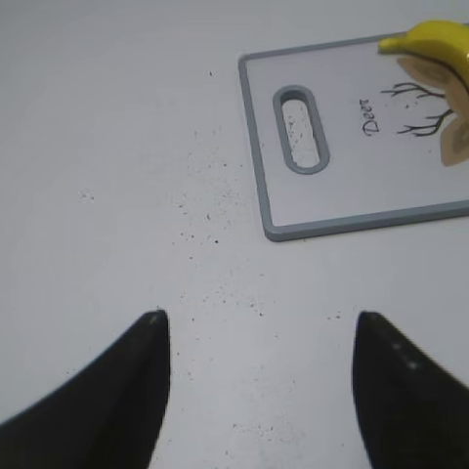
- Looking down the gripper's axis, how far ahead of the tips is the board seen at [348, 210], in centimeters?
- 26.5 centimeters.
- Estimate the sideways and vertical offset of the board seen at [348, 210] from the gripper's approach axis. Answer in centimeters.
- Right: 7.3 centimeters and down: 5.5 centimeters.
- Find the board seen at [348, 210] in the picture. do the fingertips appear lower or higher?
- Lower.
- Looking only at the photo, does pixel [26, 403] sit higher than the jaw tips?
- No.
